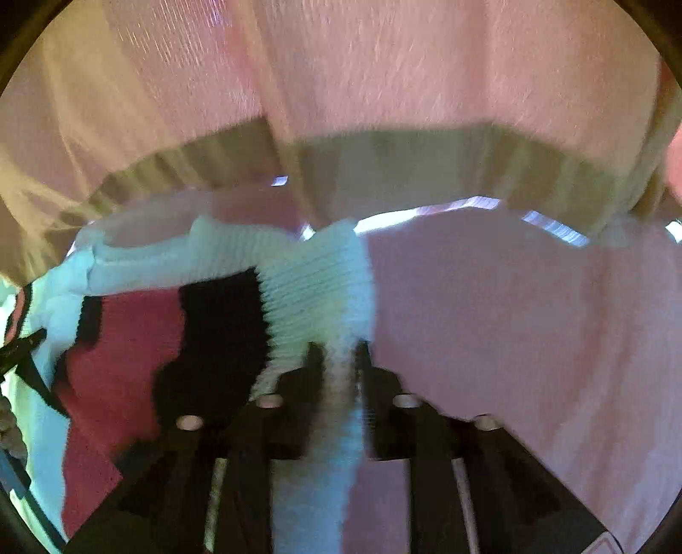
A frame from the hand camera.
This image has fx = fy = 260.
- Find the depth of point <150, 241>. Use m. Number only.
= 0.237
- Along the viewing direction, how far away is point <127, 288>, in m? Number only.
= 0.198
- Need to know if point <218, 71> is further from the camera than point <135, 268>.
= No.
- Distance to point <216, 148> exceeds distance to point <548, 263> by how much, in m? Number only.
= 0.043
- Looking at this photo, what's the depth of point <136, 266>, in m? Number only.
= 0.211
